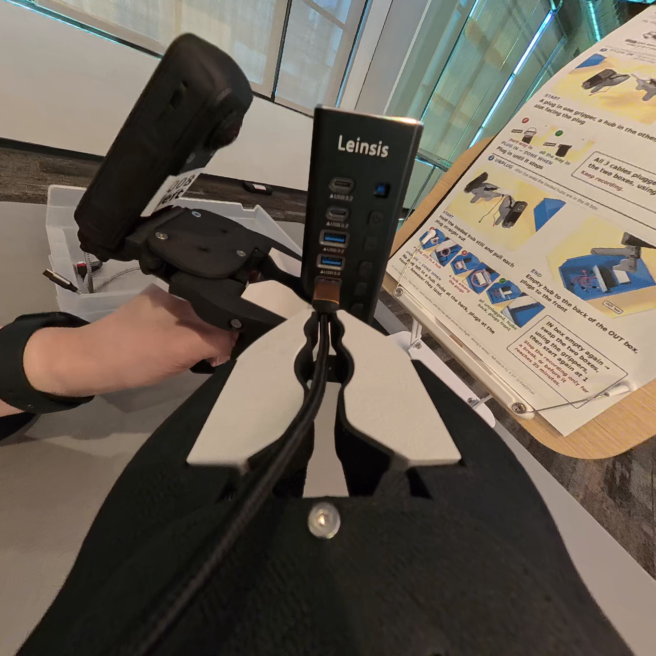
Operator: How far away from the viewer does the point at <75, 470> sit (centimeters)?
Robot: It's 23.4 cm away.
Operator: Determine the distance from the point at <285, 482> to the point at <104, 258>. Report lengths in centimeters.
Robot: It's about 23.7 cm.
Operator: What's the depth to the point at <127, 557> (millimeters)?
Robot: Roughly 49 mm.
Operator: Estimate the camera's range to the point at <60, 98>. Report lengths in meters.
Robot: It's about 1.779 m away.
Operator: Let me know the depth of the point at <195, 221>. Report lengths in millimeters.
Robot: 170 mm or so.
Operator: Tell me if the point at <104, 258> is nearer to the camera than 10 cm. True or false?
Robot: False
